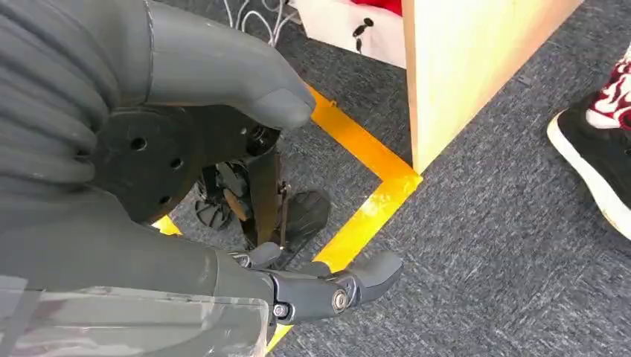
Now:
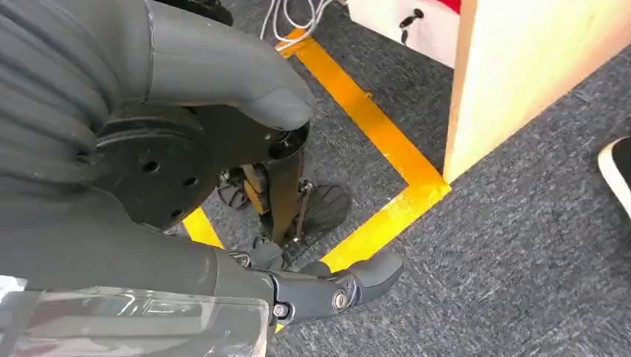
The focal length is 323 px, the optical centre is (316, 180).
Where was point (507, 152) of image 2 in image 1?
[468, 137]
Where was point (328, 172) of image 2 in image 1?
[304, 180]
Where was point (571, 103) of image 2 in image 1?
[515, 87]
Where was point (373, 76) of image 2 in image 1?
[335, 85]
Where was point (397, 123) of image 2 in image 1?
[364, 125]
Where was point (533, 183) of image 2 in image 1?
[495, 162]
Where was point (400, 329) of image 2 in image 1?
[395, 320]
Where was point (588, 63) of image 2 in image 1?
[522, 49]
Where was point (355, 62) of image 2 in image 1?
[317, 74]
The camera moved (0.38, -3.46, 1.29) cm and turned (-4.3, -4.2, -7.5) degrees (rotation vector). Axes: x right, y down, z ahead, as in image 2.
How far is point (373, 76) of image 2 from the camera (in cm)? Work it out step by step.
Same point in image 1: (335, 85)
Lens distortion: small
Without the rotation = (335, 85) rotated by (4.3, 4.2, 7.5) degrees = (374, 62)
Shift in y = 62 − 76 = -14 px
Pixels from centre = 62 − 180 = -118 px
Depth = (focal length × move down − pixels from centre × move ahead) / shift = (323 × (-3.46) − (-118) × 1.29) / (-14) = (-1117.58 − (-152.22)) / (-14) = -965.36 / (-14) = 69.0 cm
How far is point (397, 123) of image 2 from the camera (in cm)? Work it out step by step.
Same point in image 1: (364, 125)
Lens distortion: small
Without the rotation = (364, 125) rotated by (4.3, 4.2, 7.5) degrees = (398, 107)
Shift in y = 107 − 123 = -16 px
Pixels from centre = 107 − 180 = -73 px
Depth = (focal length × move down − pixels from centre × move ahead) / shift = (323 × (-3.46) − (-73) × 1.29) / (-16) = (-1117.58 − (-94.17)) / (-16) = -1023.41 / (-16) = 64.0 cm
